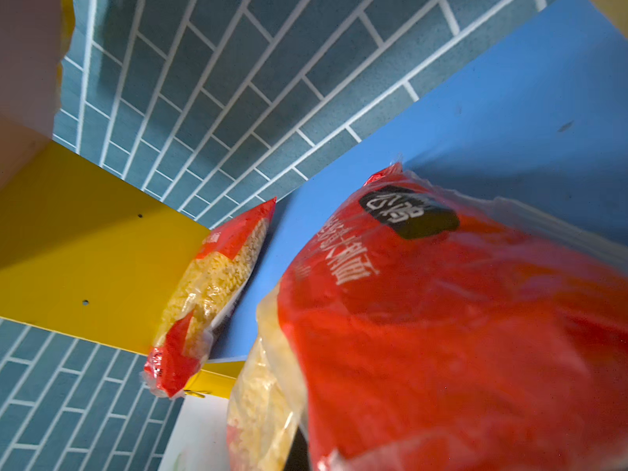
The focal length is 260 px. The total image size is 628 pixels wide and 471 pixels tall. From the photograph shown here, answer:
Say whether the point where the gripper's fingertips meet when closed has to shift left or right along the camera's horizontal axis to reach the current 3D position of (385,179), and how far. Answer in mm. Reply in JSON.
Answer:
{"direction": "right", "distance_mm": 40}

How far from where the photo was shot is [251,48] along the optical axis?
1.070 feet

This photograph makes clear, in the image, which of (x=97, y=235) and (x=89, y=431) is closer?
(x=97, y=235)

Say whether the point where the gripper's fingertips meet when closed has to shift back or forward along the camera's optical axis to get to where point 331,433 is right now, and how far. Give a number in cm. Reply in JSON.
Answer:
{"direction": "back", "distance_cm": 2.8}

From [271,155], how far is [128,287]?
10.83 inches

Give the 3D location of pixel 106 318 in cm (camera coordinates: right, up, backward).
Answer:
(-26.1, -9.9, -34.9)

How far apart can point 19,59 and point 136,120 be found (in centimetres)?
22.5

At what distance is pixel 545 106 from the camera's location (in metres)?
0.144

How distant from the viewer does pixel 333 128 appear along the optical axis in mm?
385

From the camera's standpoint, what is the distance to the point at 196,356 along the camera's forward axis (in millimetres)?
262

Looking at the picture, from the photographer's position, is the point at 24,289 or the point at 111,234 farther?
the point at 111,234

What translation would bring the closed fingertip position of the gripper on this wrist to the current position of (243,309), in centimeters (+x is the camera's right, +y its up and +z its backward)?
(-8.4, -2.6, -21.5)

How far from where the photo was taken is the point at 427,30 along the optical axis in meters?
0.270

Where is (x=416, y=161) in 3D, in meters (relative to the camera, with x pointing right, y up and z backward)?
(0.080, 0.053, -0.204)

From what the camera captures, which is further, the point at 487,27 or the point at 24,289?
the point at 24,289

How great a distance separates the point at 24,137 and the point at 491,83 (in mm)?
458

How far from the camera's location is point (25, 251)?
322 mm

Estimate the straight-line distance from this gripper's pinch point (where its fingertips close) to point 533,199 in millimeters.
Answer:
129

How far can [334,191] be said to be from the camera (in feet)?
0.905

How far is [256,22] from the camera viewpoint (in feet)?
0.993

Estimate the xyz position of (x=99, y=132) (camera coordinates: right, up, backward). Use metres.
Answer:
(-0.384, 0.172, -0.509)

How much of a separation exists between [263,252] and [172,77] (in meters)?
0.260

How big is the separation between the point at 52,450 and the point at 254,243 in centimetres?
63.5

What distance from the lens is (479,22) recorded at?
254mm

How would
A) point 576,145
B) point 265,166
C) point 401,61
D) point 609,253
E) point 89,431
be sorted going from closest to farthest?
point 609,253, point 576,145, point 401,61, point 265,166, point 89,431

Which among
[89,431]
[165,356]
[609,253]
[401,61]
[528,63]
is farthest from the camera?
[89,431]

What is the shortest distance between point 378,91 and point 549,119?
0.727 feet
